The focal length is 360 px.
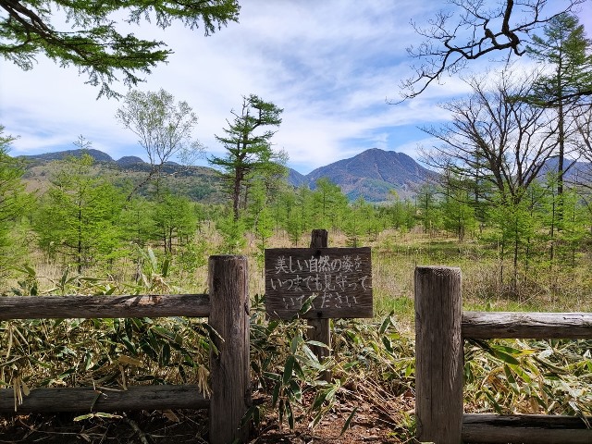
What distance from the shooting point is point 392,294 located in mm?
6562

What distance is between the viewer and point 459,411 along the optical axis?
176 cm

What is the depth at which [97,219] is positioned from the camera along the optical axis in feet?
25.0

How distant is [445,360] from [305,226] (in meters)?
18.3

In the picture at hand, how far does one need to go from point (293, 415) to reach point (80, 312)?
133cm

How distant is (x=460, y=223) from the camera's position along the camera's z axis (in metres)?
17.8

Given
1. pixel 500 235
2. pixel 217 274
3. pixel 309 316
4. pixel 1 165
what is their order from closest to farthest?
1. pixel 217 274
2. pixel 309 316
3. pixel 1 165
4. pixel 500 235

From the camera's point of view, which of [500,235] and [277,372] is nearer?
[277,372]

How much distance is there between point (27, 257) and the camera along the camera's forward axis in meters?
9.45

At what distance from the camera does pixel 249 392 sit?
204 centimetres

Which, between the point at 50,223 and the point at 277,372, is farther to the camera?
the point at 50,223

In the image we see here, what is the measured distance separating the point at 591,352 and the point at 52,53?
8.64 meters

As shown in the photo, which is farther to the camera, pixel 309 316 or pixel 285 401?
pixel 309 316

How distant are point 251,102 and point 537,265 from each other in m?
15.5

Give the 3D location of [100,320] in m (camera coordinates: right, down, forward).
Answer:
(-1.38, 0.69, 2.54)

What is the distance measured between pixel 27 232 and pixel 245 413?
1125cm

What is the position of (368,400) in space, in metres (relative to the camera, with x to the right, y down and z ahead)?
(0.50, 1.24, 2.50)

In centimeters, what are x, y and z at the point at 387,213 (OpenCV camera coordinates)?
(732, -71, 2895)

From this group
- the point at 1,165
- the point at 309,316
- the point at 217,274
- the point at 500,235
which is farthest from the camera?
the point at 500,235

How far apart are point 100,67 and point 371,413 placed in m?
7.14

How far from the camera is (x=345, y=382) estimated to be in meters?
2.50

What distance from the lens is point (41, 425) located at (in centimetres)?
213

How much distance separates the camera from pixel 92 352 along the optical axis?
2.38m
